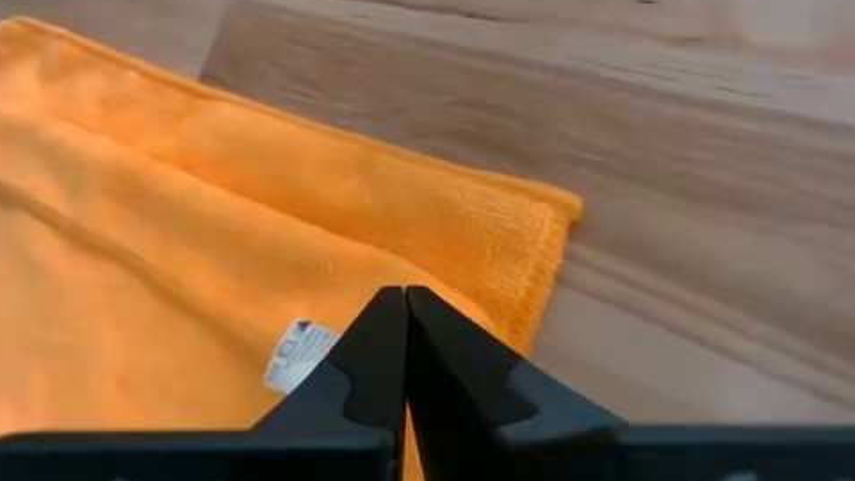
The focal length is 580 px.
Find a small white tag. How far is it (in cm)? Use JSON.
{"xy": [305, 344], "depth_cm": 17.6}
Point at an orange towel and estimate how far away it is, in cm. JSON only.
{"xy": [139, 218], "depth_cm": 21.9}
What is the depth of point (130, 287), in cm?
21.7
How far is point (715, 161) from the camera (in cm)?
14.7
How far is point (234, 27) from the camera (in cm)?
23.0
